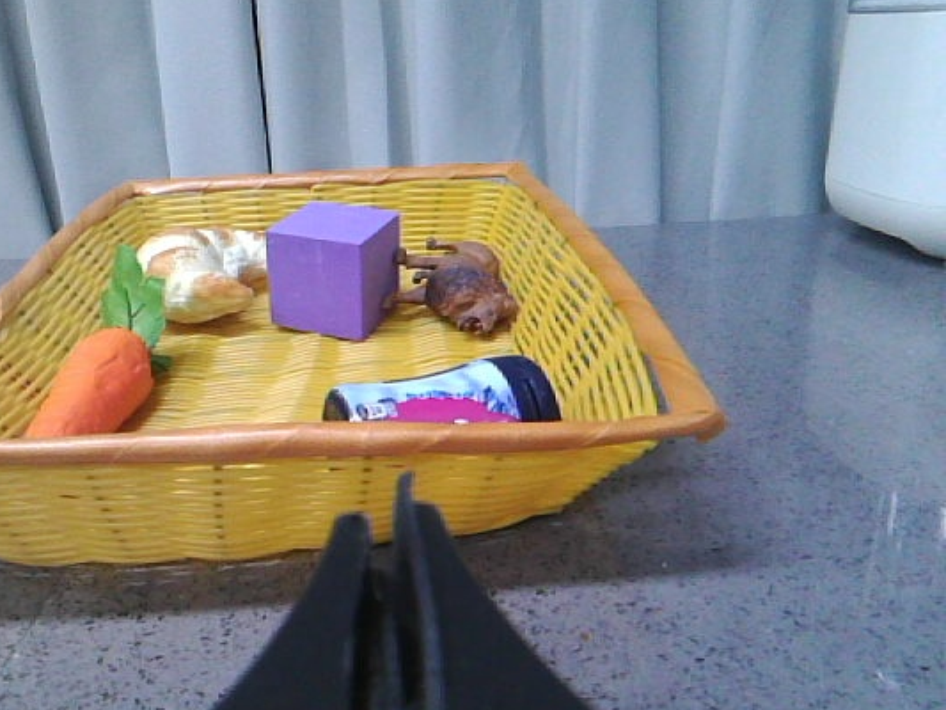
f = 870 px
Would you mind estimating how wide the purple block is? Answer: 7.6 cm
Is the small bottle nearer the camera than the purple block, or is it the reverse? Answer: The small bottle
